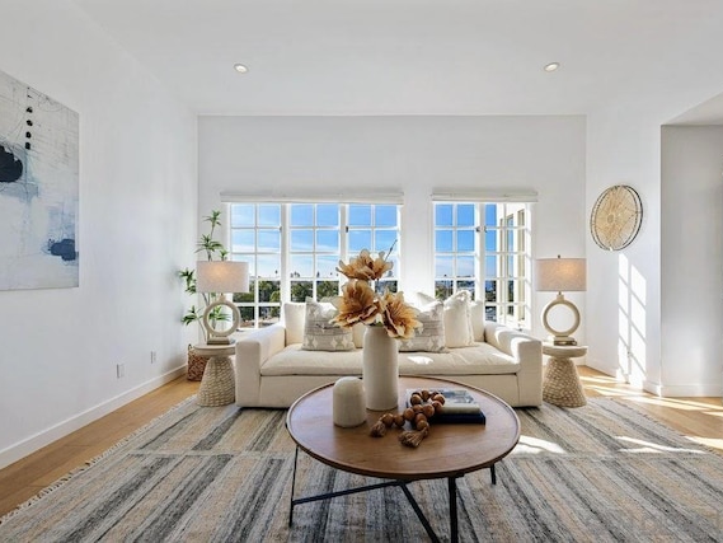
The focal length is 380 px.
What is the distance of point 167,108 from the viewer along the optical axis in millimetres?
3848

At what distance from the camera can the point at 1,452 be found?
216 centimetres

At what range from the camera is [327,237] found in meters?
4.45

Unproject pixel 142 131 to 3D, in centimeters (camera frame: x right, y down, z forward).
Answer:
(-197, -126, 350)

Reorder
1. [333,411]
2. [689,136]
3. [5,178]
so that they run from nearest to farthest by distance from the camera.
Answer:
[333,411]
[5,178]
[689,136]

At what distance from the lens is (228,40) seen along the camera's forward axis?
2.98 m

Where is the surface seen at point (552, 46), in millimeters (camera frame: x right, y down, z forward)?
(1522, -1791, 2974)

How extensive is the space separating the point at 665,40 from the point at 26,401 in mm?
5111

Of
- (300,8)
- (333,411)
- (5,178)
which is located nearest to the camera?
(333,411)

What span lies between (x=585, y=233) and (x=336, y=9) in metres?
3.47

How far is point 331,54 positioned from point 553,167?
109 inches

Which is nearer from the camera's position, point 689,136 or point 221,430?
point 221,430

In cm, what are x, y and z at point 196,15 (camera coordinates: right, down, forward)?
(-116, -179, 271)

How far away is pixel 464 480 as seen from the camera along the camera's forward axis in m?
1.95

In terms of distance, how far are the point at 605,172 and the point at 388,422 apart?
3834mm

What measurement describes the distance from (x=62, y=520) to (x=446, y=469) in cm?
172

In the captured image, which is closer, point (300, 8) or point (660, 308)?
point (300, 8)

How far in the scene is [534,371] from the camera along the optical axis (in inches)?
114

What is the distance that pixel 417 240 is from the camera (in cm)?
431

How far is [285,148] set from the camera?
4355mm

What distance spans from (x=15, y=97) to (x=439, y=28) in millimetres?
2734

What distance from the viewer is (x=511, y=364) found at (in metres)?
2.91

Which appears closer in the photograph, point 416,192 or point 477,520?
point 477,520
